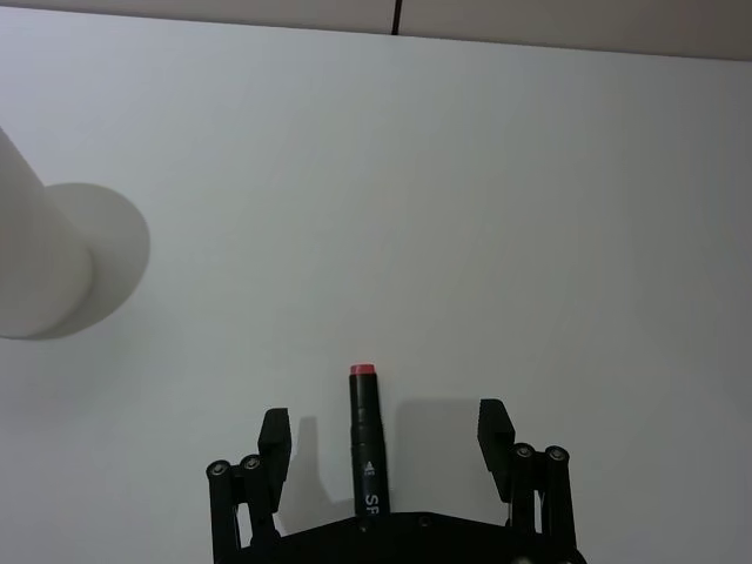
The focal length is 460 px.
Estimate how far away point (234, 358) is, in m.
0.272
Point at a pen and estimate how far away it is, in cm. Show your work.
Pixel: (366, 441)
Endpoints: (350, 441), (385, 438)
Apparent size = √((385 - 350)² + (441 - 438)²) = 35 px
True size ≈ 1.8 cm
Depth = focal length × true size / apparent size = 460 × 1.8 / 35 = 23.7 cm
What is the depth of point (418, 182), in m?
0.333
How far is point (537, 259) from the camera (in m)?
0.321
